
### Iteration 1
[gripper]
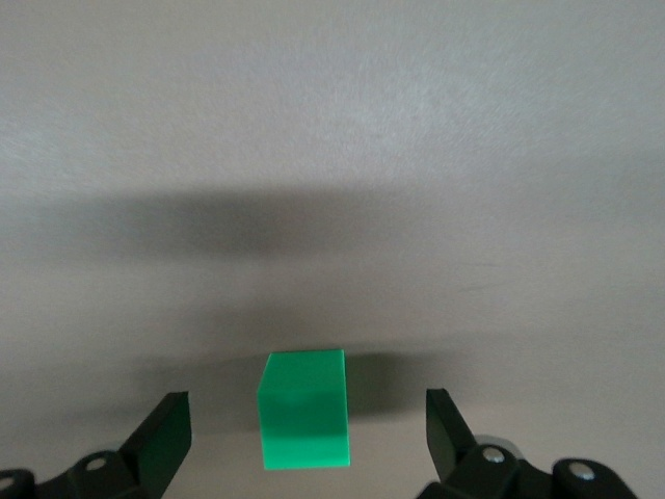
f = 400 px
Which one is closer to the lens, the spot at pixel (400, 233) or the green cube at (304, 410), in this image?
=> The green cube at (304, 410).

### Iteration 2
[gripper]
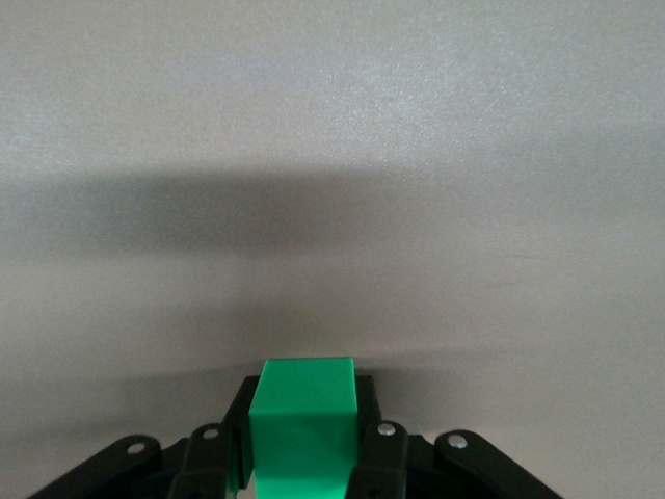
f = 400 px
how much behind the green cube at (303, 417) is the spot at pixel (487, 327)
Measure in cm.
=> 2.8 cm.
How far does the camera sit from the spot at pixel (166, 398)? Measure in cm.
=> 16.1 cm.

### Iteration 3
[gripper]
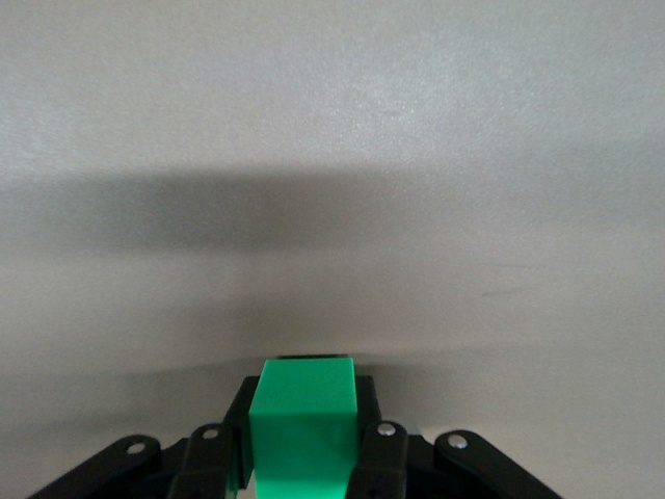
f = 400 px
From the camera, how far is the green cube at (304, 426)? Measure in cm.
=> 12.4 cm.

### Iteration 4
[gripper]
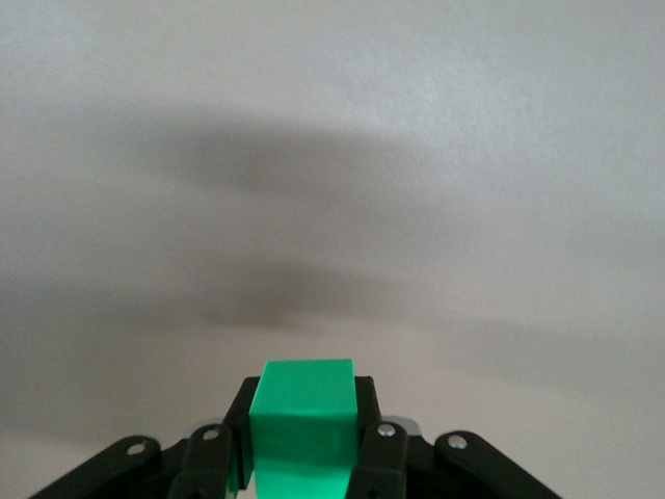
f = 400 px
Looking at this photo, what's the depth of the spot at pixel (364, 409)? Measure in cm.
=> 13.0 cm.
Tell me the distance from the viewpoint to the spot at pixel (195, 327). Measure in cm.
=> 28.0 cm.
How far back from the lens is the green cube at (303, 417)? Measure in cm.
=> 12.1 cm.
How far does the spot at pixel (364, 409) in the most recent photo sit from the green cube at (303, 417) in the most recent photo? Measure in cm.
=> 2.1 cm.
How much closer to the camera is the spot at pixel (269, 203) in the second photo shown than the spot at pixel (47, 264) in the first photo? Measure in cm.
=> 3.5 cm.
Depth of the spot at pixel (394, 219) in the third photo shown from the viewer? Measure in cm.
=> 14.7 cm.
